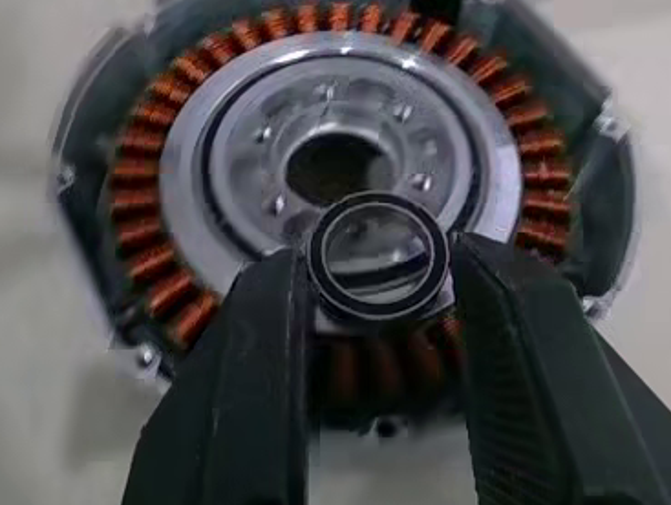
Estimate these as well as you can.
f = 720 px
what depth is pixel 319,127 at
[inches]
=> 5.1 in.
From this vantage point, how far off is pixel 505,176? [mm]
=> 115 mm.
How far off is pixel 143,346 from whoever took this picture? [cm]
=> 10.8 cm.
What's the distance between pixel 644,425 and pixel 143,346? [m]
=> 0.070 m.
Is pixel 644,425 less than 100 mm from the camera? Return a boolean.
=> True
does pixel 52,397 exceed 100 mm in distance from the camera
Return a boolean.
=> True
